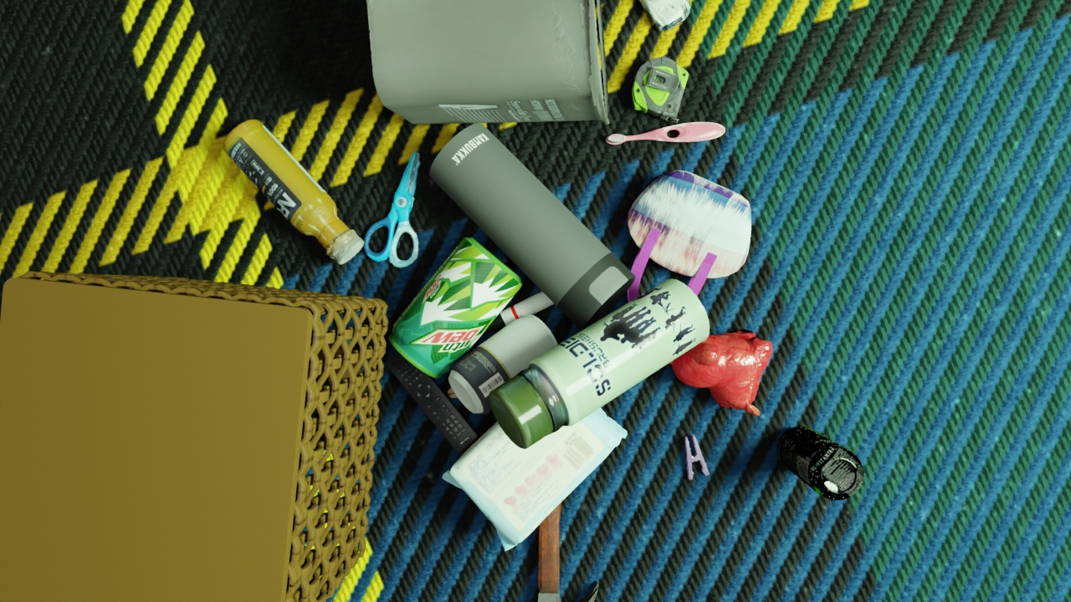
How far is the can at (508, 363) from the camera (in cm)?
84.1
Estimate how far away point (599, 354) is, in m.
0.730
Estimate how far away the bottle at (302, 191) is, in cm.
86.8
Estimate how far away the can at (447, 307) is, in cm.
84.7
